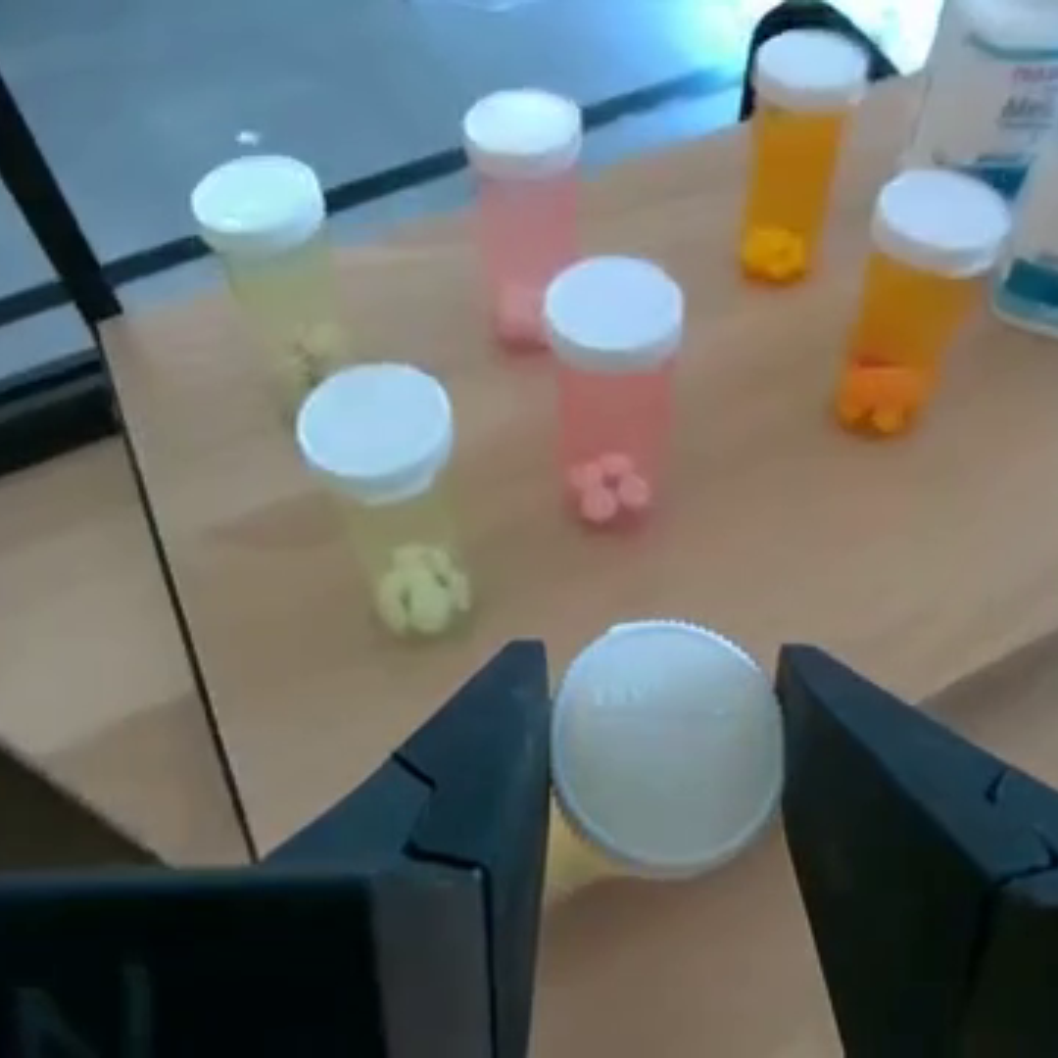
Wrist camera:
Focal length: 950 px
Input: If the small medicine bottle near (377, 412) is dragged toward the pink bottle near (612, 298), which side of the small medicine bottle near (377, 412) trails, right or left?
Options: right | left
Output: left
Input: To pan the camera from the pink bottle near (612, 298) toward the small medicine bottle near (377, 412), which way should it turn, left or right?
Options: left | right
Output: left
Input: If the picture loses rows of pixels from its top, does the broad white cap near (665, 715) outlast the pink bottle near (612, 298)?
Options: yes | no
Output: yes
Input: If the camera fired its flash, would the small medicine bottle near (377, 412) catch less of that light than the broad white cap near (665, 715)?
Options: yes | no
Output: yes
